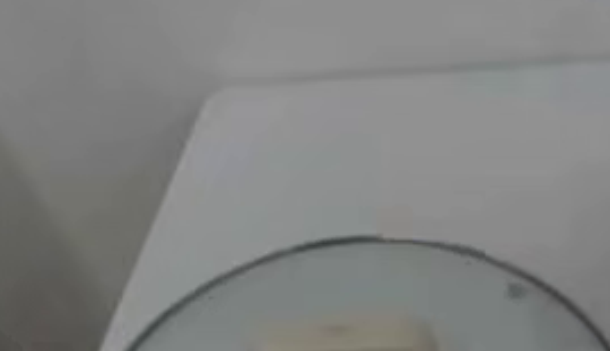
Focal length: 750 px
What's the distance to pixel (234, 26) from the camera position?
approx. 623 mm
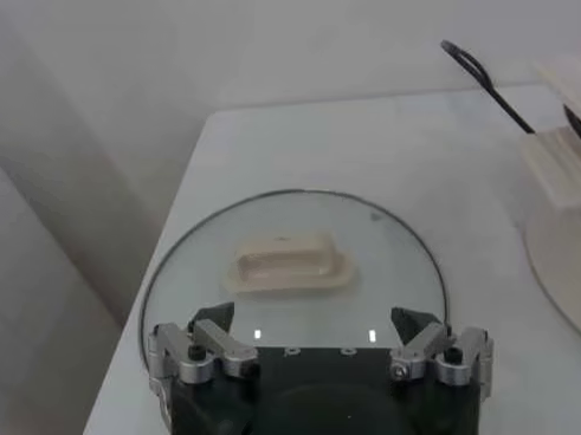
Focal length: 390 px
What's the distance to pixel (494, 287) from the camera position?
approx. 336 mm
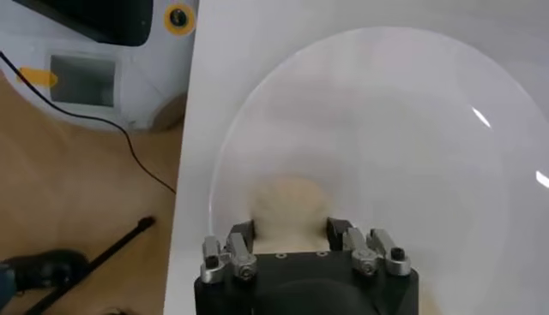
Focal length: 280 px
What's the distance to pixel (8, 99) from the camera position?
approx. 939 mm
